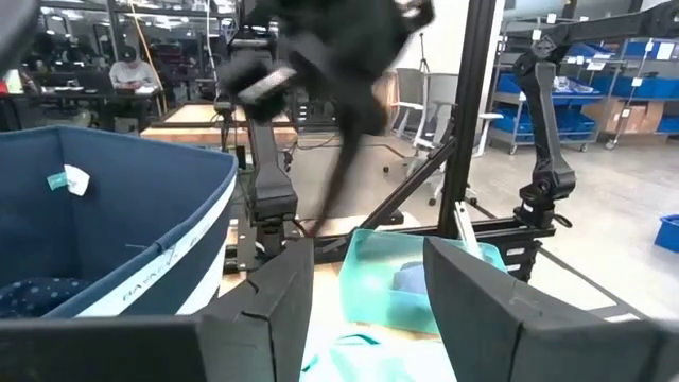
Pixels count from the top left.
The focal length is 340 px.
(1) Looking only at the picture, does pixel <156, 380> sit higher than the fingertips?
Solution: No.
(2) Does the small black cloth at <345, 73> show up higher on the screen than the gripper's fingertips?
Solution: Yes.
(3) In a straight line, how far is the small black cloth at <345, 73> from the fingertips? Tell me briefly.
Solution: Approximately 0.195 m.
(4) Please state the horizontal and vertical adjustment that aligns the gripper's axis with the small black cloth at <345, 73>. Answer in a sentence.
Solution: The gripper should go 0.008 m to the left and 0.052 m up.
